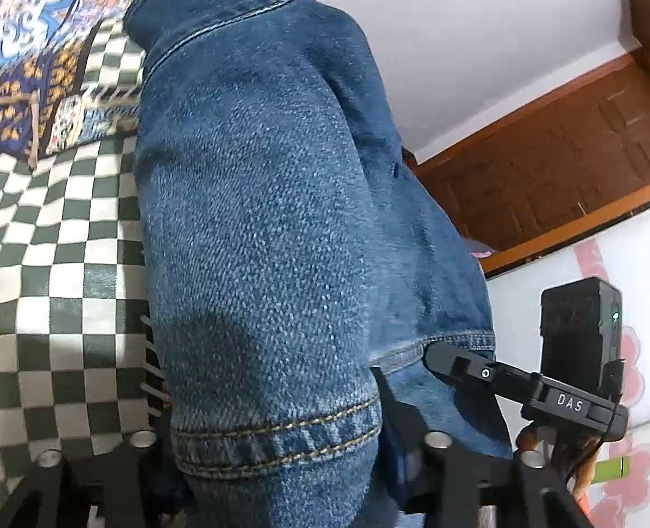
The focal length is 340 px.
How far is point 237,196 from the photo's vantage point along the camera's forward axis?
8.4 centimetres

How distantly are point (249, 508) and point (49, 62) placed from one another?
0.997ft

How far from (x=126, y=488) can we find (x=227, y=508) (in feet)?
0.083

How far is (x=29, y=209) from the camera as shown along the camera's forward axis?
0.397ft

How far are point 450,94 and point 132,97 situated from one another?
1.875m

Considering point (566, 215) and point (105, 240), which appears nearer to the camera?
point (105, 240)

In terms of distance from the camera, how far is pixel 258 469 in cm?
6.3

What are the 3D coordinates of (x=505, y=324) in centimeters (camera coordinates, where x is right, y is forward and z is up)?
(70.0, 113.2, -21.5)

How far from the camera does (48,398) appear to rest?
0.293ft

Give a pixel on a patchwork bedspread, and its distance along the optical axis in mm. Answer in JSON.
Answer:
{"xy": [36, 268], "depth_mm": 106}

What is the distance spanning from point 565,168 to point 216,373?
196.7 centimetres

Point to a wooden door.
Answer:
(563,148)

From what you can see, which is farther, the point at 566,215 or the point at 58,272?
the point at 566,215

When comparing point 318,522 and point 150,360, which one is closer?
point 318,522

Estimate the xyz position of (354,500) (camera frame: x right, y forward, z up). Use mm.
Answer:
(9, 71, -61)

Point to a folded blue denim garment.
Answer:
(270, 224)

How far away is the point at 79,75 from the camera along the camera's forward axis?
16.0cm

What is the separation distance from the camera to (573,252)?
96.3 centimetres

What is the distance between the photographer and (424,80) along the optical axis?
1501mm

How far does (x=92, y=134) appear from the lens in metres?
0.159
